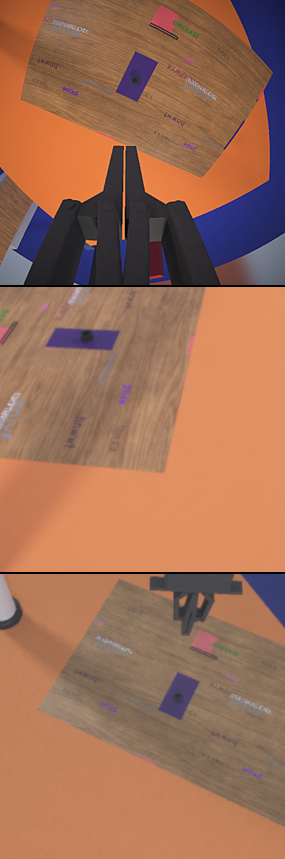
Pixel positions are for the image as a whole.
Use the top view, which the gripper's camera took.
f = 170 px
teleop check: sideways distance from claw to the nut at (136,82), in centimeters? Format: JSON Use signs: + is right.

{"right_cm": 2.5}

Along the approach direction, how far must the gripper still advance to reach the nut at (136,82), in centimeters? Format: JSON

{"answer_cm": 29.4}

